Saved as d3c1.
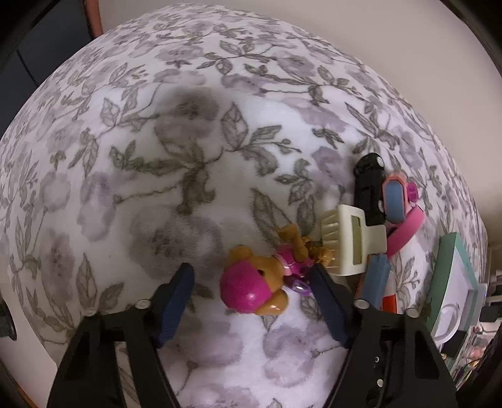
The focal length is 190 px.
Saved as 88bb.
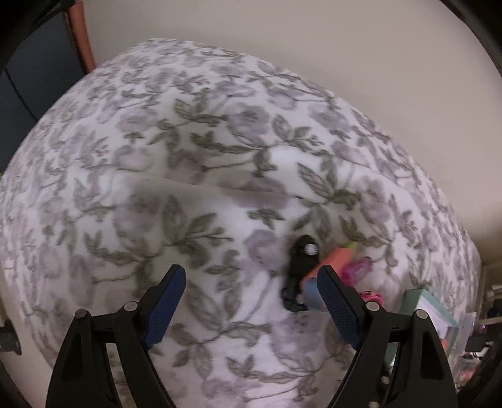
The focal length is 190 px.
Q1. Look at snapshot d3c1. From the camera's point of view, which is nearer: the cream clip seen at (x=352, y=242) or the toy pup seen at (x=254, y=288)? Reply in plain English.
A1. The toy pup is closest.

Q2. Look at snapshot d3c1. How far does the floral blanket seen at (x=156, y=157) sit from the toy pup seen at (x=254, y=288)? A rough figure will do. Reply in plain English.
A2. Estimated: 13 centimeters.

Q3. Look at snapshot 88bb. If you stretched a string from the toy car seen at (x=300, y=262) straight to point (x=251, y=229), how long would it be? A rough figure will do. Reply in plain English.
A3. I get 6 centimeters.

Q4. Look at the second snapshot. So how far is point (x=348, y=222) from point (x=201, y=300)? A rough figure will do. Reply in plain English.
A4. 19 centimeters or so.

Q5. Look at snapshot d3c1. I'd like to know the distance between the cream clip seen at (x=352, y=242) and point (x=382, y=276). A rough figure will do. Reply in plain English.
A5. Roughly 4 centimeters in a straight line.

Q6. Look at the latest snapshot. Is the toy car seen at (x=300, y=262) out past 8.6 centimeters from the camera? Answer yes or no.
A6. Yes

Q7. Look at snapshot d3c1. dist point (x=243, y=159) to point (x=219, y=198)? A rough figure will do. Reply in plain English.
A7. About 4 centimeters, straight-line.

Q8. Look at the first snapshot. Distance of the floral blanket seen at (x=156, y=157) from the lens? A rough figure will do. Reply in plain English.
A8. 15 centimeters or so.

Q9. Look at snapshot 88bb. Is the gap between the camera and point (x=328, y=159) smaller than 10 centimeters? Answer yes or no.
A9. No

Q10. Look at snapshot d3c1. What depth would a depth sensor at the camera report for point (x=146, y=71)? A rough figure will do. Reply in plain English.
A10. About 17 centimeters from the camera.

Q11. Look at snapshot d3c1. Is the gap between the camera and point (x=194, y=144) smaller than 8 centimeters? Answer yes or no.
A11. No

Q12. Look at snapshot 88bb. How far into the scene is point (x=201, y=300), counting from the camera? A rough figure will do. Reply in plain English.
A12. Roughly 17 centimeters.

